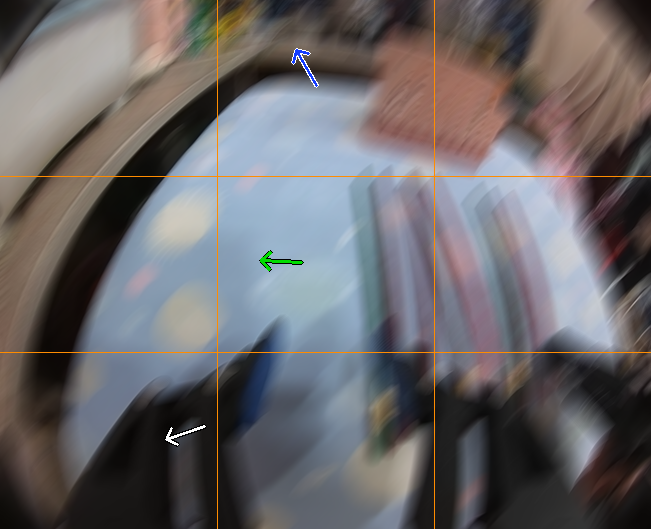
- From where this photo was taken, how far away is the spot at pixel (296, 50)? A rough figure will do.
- 50 centimeters.
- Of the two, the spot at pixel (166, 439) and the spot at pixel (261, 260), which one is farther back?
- The spot at pixel (261, 260).
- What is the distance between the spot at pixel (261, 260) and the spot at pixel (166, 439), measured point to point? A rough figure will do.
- 14 centimeters.
